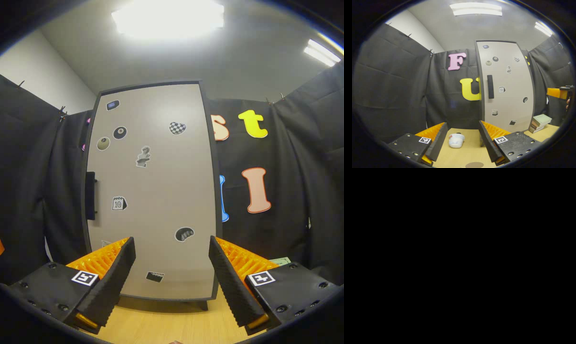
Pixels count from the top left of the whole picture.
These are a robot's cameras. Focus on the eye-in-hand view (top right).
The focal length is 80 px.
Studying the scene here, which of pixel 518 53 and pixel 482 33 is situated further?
pixel 482 33

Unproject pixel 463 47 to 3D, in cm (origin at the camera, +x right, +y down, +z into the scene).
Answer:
(-2.9, -175.1, 283.0)

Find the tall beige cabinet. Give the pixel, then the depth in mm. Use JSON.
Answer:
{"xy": [508, 93], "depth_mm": 396}

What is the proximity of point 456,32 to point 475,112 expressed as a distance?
8.860 ft

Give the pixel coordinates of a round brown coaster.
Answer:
(474,165)

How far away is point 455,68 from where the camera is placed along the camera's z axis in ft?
3.803

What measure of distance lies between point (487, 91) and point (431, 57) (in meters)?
1.353

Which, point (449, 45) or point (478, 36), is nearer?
point (478, 36)

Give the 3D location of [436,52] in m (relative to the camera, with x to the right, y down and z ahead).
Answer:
(-0.966, -1.278, 2.303)

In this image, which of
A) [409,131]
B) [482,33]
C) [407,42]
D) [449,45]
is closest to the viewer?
[409,131]

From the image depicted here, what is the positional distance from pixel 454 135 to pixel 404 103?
0.696 metres

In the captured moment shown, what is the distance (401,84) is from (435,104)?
0.592m

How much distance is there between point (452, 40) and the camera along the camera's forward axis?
7.870 ft

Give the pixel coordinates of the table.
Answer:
(463, 154)

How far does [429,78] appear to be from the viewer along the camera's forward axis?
114.3 centimetres

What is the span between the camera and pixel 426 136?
0.076 metres

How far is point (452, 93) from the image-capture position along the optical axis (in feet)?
3.424

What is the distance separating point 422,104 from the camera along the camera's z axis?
3.089 feet

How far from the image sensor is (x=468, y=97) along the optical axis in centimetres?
98.3

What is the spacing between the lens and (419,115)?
2.730ft
